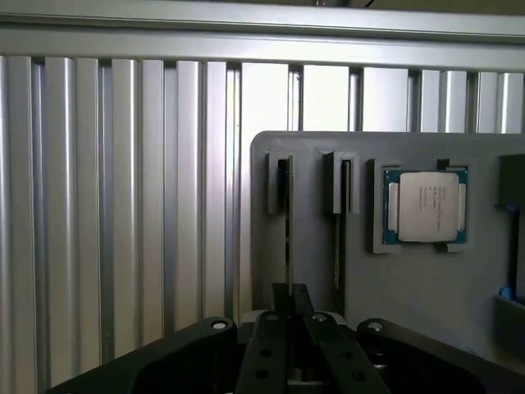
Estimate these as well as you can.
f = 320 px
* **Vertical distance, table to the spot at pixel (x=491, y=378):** 14.1 cm
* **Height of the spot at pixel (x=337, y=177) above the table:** 2.9 cm
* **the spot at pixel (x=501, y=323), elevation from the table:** 1.6 cm
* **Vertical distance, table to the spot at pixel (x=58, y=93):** 0.0 cm
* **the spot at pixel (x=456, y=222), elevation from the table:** 2.3 cm
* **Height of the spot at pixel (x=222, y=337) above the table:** 11.4 cm
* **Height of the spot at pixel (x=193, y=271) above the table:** 0.0 cm
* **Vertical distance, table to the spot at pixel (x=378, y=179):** 1.9 cm
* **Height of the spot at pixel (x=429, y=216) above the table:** 2.3 cm
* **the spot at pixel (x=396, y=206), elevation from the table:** 2.1 cm
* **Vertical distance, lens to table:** 21.0 cm
